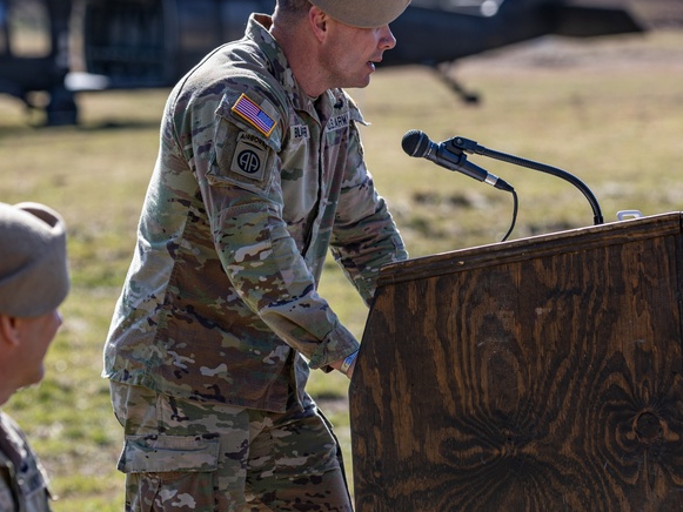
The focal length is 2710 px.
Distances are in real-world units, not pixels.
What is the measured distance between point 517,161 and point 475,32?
38.9 meters

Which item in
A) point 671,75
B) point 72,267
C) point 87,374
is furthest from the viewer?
point 671,75

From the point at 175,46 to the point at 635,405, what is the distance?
129 feet

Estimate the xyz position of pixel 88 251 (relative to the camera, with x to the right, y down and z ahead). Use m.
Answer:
(-2.12, -0.03, 22.75)

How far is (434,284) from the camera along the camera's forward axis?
5321 millimetres

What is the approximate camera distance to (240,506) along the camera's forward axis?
638 centimetres

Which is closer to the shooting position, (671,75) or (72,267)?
(72,267)

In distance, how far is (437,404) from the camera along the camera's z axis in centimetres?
539

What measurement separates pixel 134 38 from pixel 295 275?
1609 inches

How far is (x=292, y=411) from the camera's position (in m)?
6.48

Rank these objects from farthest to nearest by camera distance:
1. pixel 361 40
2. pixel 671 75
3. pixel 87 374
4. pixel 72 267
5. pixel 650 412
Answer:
pixel 671 75, pixel 72 267, pixel 87 374, pixel 361 40, pixel 650 412

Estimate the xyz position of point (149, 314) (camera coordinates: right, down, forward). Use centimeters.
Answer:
(-44, 13, 620)

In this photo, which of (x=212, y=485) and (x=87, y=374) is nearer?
(x=212, y=485)

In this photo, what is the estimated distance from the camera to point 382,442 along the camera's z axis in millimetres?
5484

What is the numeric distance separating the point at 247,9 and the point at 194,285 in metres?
39.5

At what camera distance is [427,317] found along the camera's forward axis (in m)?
5.36

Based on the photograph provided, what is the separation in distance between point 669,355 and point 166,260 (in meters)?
1.49

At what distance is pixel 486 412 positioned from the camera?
534 centimetres

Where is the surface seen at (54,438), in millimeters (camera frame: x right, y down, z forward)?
(-1514, 965, 14294)

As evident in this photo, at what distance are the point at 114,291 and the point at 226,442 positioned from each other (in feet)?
47.0

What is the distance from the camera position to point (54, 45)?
4527 centimetres

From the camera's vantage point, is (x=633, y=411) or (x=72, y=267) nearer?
(x=633, y=411)

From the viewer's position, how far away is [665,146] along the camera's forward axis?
3828cm
